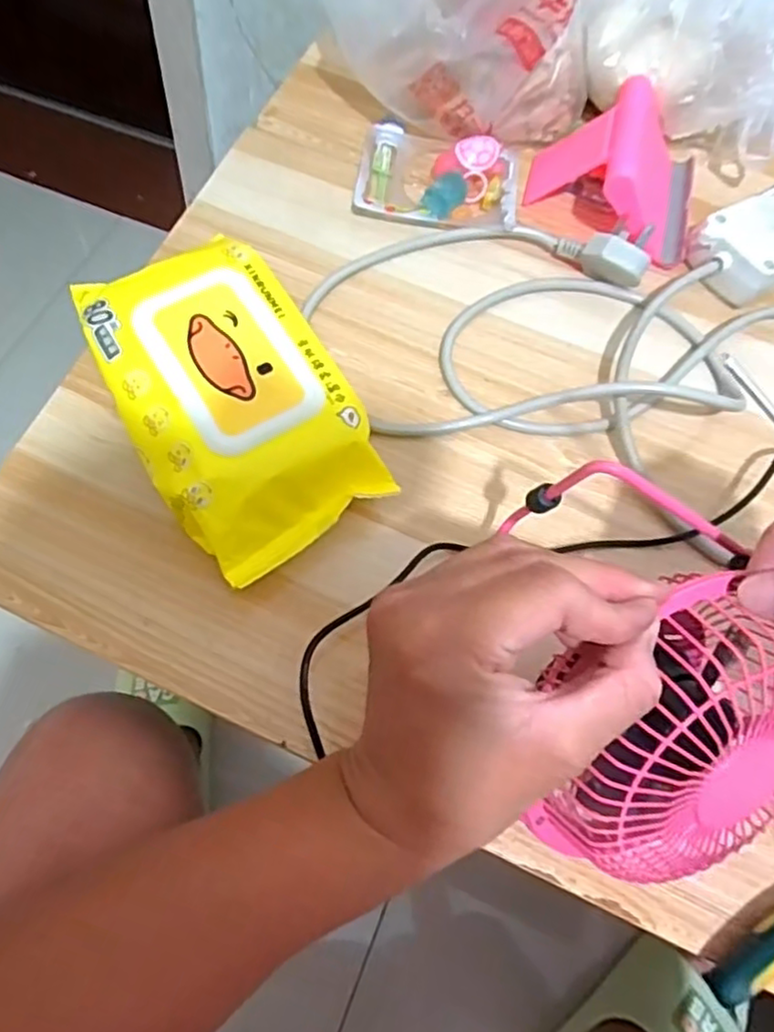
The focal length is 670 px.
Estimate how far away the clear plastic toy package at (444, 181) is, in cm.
42.5
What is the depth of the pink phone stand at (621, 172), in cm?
41.6
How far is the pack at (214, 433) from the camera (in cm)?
34.1
